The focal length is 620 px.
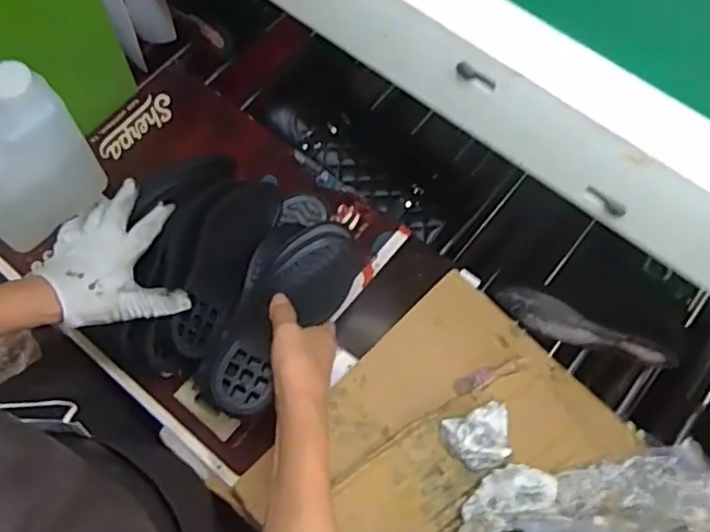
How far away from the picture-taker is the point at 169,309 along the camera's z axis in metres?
0.556

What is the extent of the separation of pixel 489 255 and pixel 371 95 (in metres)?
0.240

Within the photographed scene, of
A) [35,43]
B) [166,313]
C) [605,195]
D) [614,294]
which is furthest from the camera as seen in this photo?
[614,294]

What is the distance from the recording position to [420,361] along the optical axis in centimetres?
63.7

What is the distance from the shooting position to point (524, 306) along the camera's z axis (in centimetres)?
67.6

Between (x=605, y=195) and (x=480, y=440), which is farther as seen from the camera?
(x=480, y=440)

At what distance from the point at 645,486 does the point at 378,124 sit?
0.477m

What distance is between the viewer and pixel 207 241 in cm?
61.3

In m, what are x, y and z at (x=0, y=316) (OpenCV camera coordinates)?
(-0.296, 0.042, 0.497)

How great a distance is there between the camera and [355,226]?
2.311 ft

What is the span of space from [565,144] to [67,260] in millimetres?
434

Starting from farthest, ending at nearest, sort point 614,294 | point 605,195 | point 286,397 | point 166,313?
point 614,294 > point 166,313 > point 286,397 > point 605,195

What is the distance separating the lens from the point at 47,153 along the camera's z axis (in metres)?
0.573

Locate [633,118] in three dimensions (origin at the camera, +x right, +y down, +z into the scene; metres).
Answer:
(0.162, -0.086, 0.374)

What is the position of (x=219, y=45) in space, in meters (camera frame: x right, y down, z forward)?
(-0.185, -0.303, 0.836)

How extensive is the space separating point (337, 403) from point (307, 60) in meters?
0.426

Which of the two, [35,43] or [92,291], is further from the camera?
[35,43]

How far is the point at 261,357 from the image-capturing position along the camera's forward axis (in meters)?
0.567

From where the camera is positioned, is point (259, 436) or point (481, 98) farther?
point (259, 436)

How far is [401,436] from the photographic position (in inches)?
23.80

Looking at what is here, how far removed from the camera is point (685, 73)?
425 mm

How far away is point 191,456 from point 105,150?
38.2 centimetres
